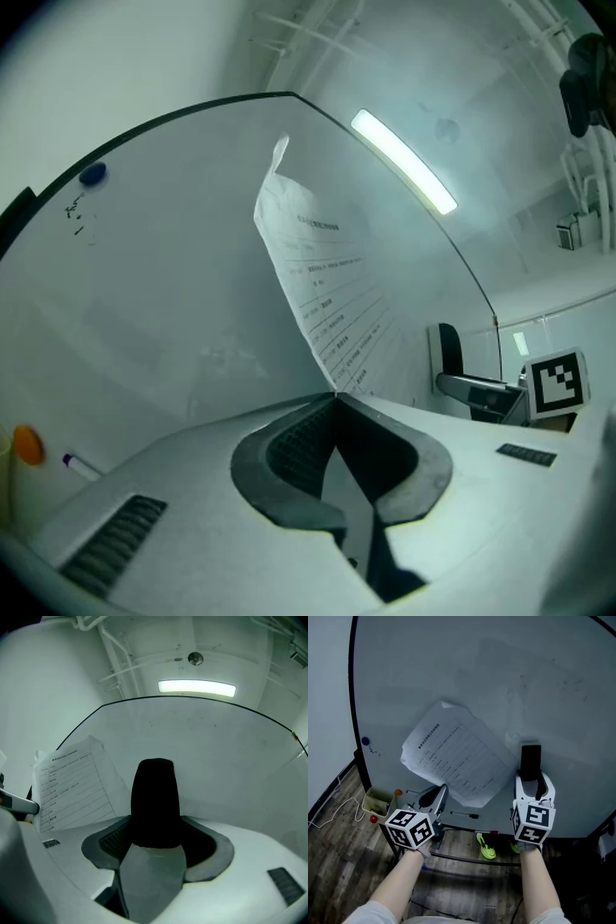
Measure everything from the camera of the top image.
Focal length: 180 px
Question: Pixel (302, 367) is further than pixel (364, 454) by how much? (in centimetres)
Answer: 5.8 centimetres

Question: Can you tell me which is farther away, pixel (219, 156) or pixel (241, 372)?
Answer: pixel (219, 156)

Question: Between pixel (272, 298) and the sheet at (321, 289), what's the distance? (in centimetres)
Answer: 4.4 centimetres

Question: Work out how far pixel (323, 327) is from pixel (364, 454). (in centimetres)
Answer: 9.5 centimetres

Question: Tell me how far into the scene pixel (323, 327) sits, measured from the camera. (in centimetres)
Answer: 14.8 centimetres

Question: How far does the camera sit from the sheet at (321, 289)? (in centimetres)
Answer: 15.3 centimetres

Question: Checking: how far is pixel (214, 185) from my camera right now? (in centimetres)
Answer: 13.1 centimetres

